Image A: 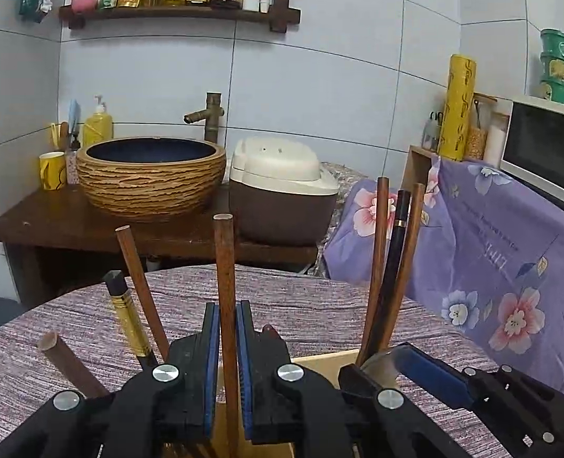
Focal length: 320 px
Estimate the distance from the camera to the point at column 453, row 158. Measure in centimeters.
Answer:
The point at column 453, row 158 sits about 95.4 centimeters away.
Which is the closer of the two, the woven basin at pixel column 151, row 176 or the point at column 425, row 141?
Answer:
That would be the woven basin at pixel column 151, row 176.
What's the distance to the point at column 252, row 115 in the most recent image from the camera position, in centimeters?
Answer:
Approximately 100.9 centimeters.
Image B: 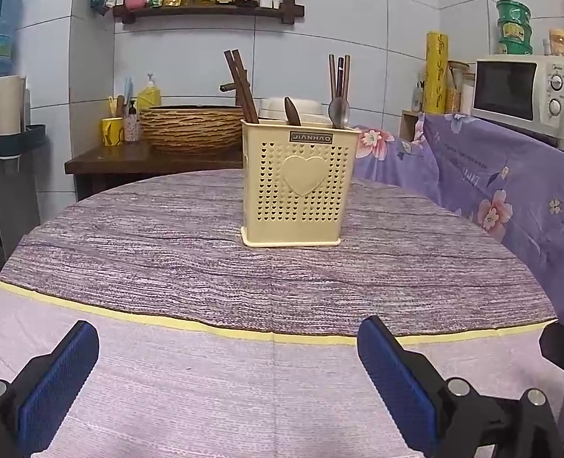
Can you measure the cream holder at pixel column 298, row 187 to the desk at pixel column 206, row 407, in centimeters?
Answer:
27.2 centimeters or so.
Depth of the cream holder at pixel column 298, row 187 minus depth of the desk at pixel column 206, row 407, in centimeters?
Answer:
It's 20.2 centimeters farther away.
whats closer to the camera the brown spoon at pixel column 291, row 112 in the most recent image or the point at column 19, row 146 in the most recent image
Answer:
The brown spoon at pixel column 291, row 112 in the most recent image is closer.
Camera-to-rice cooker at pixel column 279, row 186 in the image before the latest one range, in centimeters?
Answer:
59.8 centimeters or so.
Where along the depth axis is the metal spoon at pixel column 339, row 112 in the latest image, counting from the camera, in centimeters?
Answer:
42.2 centimeters.
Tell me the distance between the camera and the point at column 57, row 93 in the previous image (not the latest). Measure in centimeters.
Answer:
About 81.8 centimeters from the camera.
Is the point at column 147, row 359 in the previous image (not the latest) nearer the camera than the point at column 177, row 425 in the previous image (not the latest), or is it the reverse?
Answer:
It looks like the point at column 177, row 425 in the previous image (not the latest) is nearer.
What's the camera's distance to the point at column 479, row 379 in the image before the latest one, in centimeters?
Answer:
12.9 centimeters.
